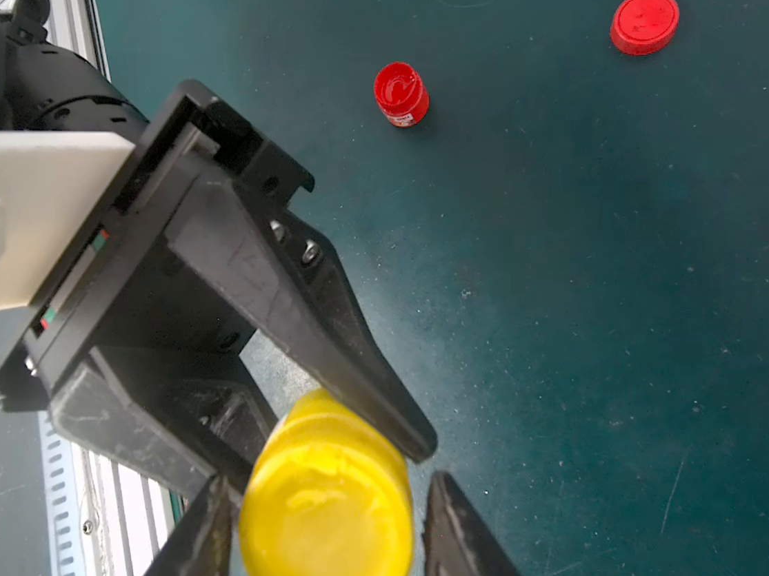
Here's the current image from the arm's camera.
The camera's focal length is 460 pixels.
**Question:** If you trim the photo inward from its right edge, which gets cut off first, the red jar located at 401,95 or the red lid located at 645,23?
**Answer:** the red lid

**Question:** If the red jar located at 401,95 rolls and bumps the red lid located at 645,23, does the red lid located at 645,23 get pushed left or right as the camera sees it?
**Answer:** right

